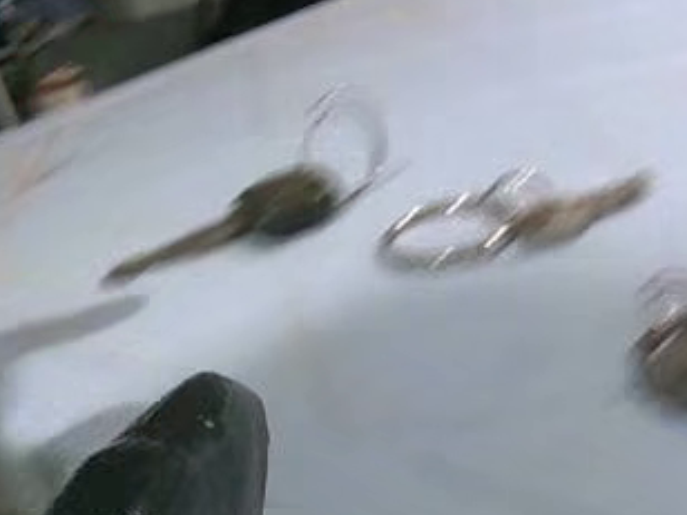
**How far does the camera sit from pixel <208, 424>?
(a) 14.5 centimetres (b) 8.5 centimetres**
(b) 8.5 centimetres

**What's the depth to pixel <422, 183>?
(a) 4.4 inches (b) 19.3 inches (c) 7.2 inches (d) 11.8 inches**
(d) 11.8 inches

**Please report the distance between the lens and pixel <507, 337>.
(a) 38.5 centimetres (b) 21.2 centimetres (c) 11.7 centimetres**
(b) 21.2 centimetres

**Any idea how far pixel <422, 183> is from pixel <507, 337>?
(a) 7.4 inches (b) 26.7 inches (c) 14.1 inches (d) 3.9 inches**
(d) 3.9 inches

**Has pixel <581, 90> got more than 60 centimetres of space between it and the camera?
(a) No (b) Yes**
(a) No

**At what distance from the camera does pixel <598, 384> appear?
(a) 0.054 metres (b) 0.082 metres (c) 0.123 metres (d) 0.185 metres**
(d) 0.185 metres

